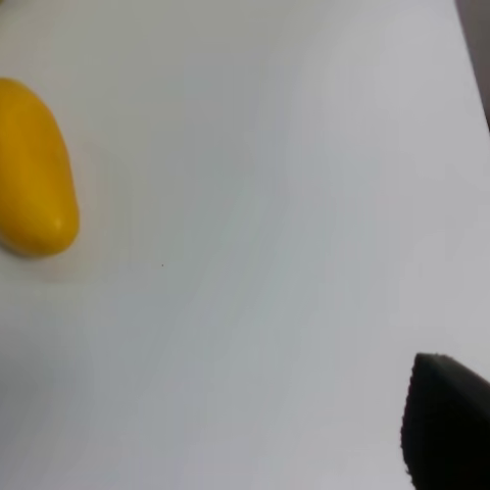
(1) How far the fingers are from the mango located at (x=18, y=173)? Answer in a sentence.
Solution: The fingertips are 239 mm from the mango located at (x=18, y=173).
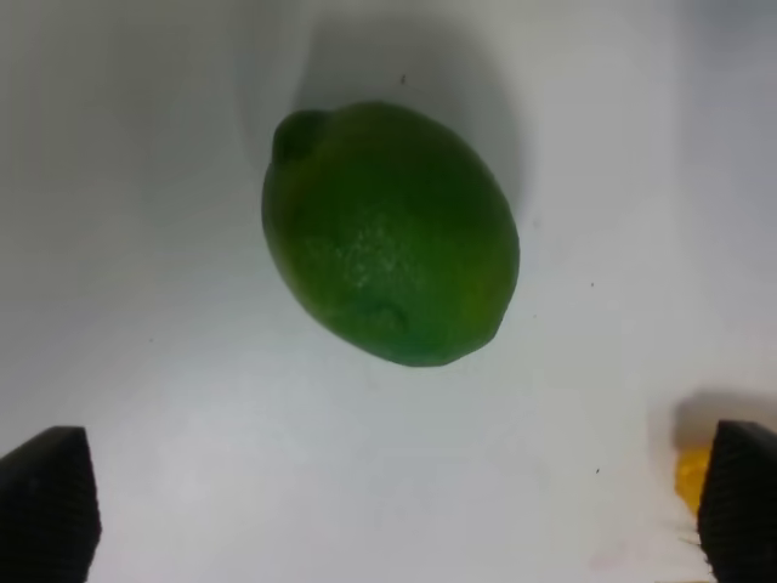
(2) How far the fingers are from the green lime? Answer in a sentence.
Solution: The fingertips are 61 mm from the green lime.
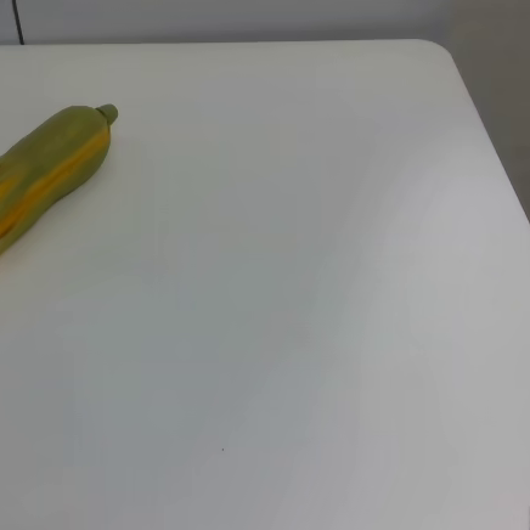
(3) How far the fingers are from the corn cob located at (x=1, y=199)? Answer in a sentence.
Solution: The fingertips are 385 mm from the corn cob located at (x=1, y=199).
